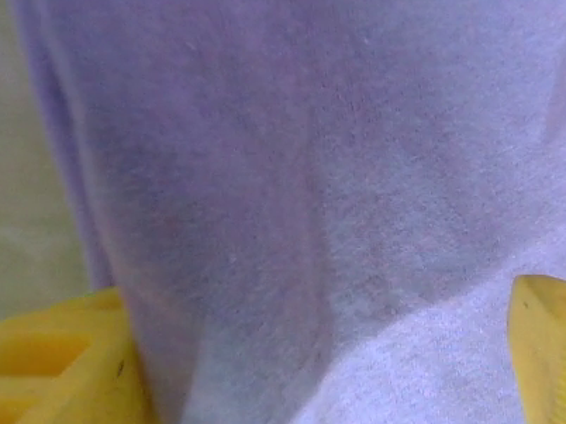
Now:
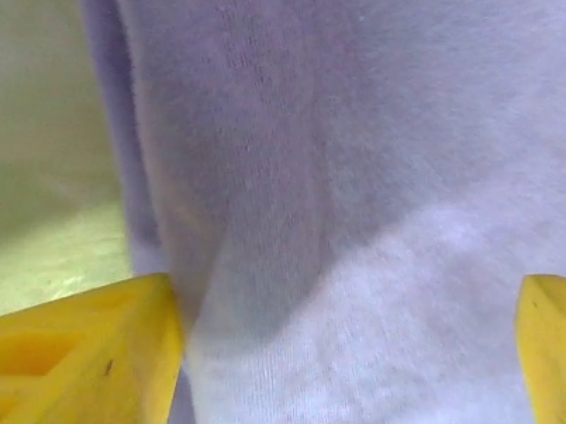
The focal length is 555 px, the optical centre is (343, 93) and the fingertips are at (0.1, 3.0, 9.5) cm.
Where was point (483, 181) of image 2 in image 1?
[504, 215]
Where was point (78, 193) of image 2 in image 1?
[37, 247]
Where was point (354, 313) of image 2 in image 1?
[358, 372]
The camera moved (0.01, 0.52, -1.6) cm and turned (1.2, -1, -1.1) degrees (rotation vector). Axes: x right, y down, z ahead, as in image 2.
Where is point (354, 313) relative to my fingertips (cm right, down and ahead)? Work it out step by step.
Same point in image 1: (358, 372)
Lens distortion: small
With the camera's turn undone = (358, 372) rotated by (-1.2, 1, 1.1) degrees = (362, 387)
Parallax in y = 387 - 313 = 74 px
Pixels from centre = 387 - 93 = 294 px
Depth = (focal length * move down - pixels from centre * move ahead) / parallax = (555 * 0.52 - 294 * (-1.6)) / 74 = (288.6 - (-470.4)) / 74 = 759 / 74 = 10.3 cm
Right of the camera = (x - centre x) * depth / focal length = (354 - 343) * 10.3 / 555 = 0.2 cm
Down from the camera = (y - centre y) * depth / focal length = (313 - 93) * 10.3 / 555 = 4.1 cm
From the fingertips = (right, down, depth) - fingertips = (0.2, 4.1, 10.3) - (0.1, 3.0, 9.5) = (0.1, 1.1, 0.8) cm
Between the fingers? maybe
